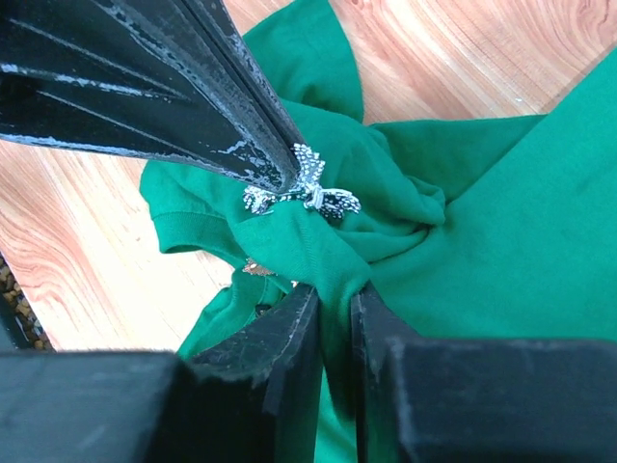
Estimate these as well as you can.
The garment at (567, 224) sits 11 centimeters from the gripper's fingertips.
